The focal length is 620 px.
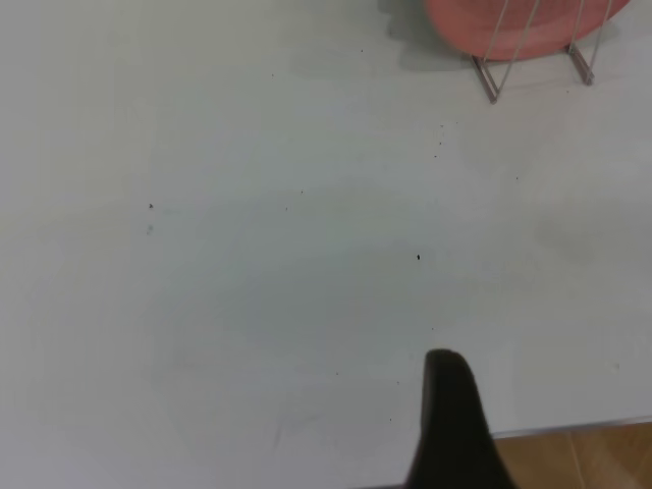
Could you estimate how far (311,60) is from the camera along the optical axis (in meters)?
0.566

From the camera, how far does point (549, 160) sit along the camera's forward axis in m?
0.507

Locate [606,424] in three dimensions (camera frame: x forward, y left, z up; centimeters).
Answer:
(41.1, -17.8, -11.3)

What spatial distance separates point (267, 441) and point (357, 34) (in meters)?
0.372

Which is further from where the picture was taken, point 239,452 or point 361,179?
point 361,179

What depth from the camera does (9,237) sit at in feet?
1.615

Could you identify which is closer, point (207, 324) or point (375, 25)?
point (207, 324)

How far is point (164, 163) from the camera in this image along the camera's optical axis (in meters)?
0.520

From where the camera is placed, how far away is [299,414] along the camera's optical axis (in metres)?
0.420

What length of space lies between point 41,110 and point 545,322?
0.453 m

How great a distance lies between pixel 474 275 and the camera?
0.462 meters

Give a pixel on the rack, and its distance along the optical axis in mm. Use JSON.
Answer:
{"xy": [488, 82], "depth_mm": 547}

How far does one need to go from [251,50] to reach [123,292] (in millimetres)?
254

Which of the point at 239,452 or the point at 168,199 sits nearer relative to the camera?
the point at 239,452

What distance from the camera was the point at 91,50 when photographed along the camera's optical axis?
0.581m

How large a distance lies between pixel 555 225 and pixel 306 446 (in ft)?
0.816

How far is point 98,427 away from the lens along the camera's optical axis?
1.383 ft

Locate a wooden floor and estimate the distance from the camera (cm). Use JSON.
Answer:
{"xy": [581, 452], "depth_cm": 40.8}

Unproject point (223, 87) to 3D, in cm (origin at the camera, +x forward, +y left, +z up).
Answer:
(55.6, 9.7, 14.7)
